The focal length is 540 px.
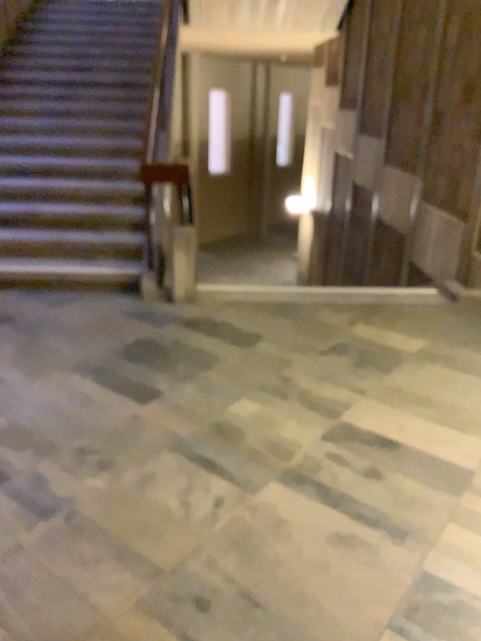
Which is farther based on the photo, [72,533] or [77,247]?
[77,247]

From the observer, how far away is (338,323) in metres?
3.59

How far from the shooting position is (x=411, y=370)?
2.96 metres

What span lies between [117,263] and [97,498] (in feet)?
8.40

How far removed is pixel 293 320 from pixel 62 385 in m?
1.57

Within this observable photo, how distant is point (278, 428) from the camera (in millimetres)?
2406

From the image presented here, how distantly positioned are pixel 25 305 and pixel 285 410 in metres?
2.13

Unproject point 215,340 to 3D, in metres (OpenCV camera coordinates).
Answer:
(-0.14, 0.16, 3.28)

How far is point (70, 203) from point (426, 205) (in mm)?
3095

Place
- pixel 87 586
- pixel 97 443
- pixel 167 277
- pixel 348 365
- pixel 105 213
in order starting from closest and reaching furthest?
pixel 87 586 → pixel 97 443 → pixel 348 365 → pixel 167 277 → pixel 105 213

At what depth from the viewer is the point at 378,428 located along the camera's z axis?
242 cm

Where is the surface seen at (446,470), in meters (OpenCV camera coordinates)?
(0.82, 0.62, 2.15)

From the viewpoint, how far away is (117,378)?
9.13ft

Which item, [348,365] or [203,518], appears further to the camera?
[348,365]

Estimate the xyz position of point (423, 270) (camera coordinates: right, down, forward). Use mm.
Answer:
(1640, -384, 4855)

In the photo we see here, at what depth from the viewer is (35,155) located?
16.1 ft

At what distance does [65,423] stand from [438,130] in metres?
3.89

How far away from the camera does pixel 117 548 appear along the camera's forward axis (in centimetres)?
173

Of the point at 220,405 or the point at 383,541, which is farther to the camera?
the point at 220,405

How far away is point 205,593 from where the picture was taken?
5.20 feet

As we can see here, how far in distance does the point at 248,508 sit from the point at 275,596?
1.21 feet

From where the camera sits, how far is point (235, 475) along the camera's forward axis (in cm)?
209

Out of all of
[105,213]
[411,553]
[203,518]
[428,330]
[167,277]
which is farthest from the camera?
[105,213]
